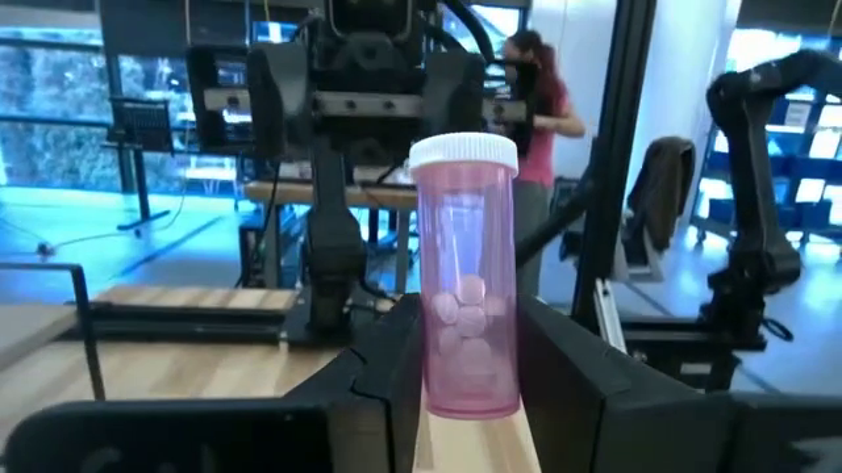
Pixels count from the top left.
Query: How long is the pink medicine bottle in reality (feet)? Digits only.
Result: 0.2
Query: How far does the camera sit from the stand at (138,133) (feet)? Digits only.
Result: 12.1
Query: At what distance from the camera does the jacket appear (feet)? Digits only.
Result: 7.7
